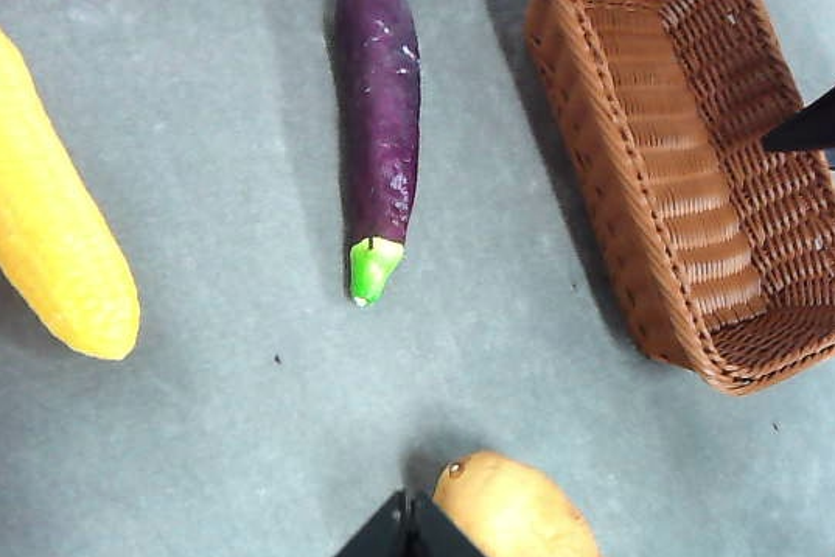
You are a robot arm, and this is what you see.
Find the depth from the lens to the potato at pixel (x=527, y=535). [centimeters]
Around 28.7cm.

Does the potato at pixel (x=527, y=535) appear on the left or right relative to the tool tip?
Right.

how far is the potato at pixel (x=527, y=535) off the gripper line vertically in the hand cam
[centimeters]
Down: 9.1cm.

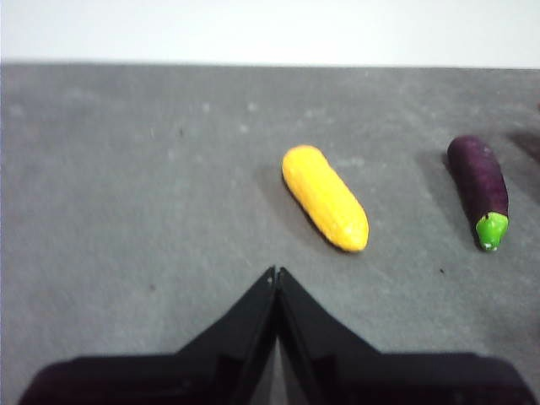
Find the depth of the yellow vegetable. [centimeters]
Around 31.7cm.

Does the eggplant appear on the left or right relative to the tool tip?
Right.

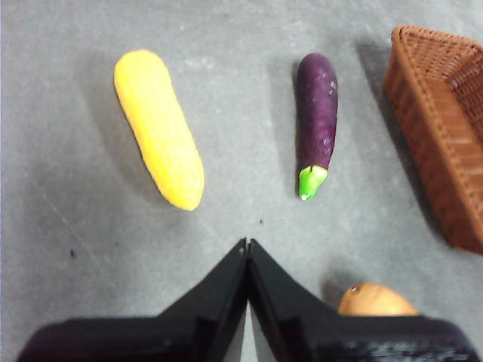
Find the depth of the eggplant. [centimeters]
Around 33.3cm.

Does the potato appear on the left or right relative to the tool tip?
Right.

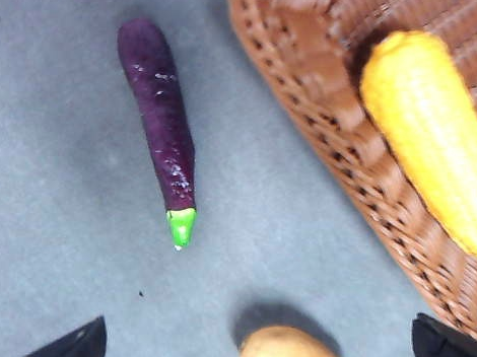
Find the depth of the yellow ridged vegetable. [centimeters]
Around 26.0cm.

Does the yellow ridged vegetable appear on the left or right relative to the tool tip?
Right.

